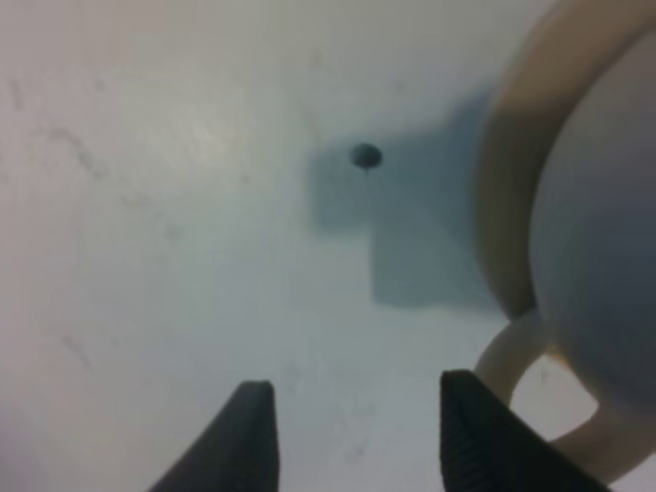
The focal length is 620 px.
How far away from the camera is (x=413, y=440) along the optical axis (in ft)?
0.596

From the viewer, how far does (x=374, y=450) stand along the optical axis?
0.185 m

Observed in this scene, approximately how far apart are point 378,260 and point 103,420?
10.3 centimetres

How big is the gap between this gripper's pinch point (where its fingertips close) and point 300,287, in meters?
0.052

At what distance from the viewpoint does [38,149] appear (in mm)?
163

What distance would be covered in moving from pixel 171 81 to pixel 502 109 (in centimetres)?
7.8

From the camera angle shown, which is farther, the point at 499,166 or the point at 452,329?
the point at 452,329

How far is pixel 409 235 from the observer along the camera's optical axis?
0.157 meters

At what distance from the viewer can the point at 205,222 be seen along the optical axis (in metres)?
0.164

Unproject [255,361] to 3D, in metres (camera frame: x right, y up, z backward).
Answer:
(-0.021, -0.032, -0.178)

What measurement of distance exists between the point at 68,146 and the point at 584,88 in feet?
0.408

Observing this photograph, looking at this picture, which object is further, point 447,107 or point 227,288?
point 227,288

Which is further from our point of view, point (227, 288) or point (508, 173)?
point (227, 288)

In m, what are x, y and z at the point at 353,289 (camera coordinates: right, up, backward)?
(0.006, -0.011, -0.165)

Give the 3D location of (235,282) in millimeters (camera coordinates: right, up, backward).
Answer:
(-26, -9, -169)

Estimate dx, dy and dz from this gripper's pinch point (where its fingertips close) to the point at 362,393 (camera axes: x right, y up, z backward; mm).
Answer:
(7, -11, -57)

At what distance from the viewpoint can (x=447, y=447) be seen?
11.4 cm

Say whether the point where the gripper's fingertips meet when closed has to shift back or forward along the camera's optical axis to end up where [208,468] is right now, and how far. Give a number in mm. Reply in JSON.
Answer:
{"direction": "back", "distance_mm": 34}

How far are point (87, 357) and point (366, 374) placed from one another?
83mm

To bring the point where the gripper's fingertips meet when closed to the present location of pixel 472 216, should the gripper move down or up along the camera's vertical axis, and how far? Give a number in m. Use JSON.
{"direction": "up", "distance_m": 0.037}

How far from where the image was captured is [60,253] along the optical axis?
0.569 ft

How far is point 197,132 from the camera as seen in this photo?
0.155 m

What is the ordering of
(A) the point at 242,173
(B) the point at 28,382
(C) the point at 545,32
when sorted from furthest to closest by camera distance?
(B) the point at 28,382 → (A) the point at 242,173 → (C) the point at 545,32

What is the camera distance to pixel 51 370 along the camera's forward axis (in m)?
0.190

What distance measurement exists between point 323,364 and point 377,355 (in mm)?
16

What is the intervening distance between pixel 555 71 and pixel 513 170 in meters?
0.023

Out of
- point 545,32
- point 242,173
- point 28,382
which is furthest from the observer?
point 28,382
